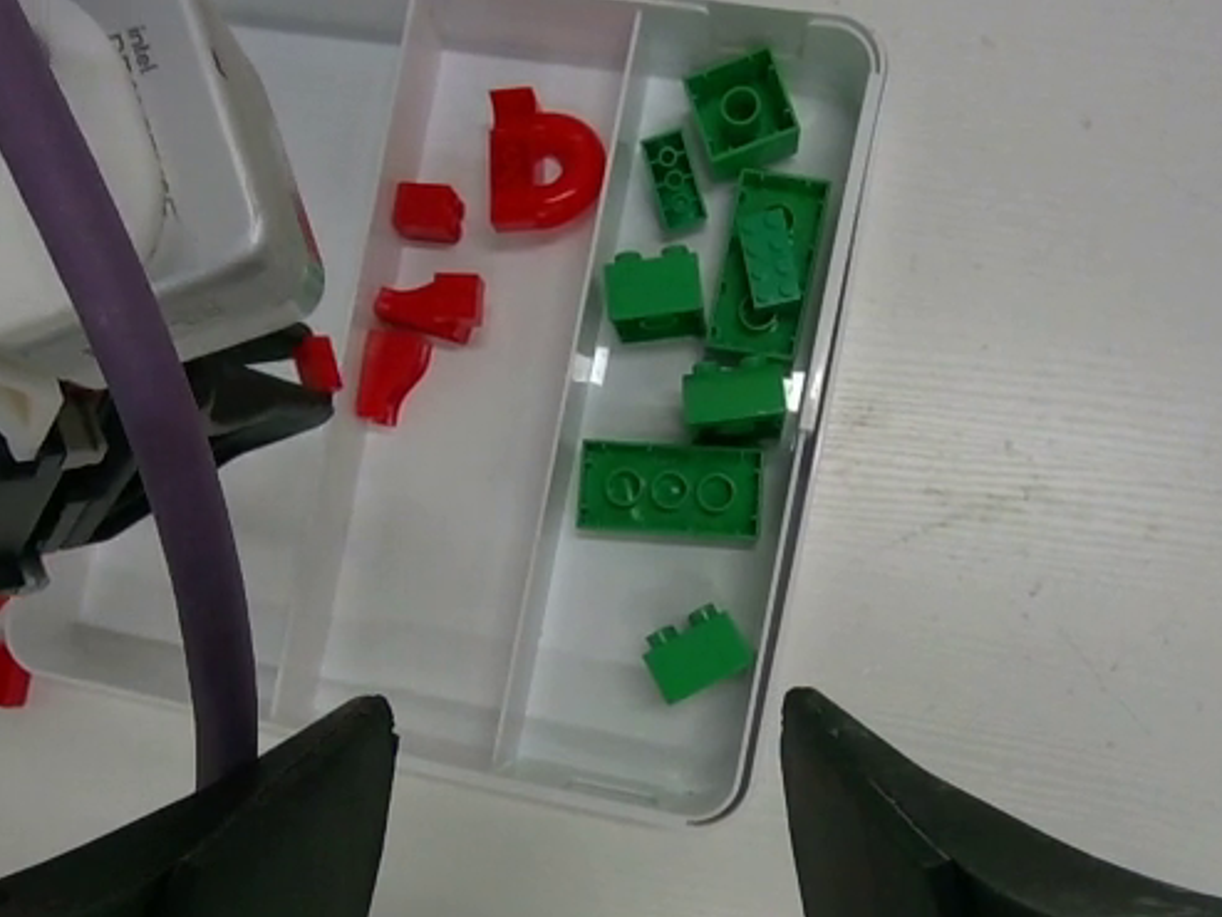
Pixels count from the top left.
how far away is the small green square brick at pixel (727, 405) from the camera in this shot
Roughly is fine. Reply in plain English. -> 306 mm, roughly.
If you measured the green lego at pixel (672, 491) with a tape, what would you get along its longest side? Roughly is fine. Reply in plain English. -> I'd guess 63 mm.
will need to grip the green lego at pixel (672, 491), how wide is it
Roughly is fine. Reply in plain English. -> It's about 32 mm across.
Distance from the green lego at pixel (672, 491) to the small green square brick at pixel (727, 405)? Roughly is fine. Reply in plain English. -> It comes to 47 mm.
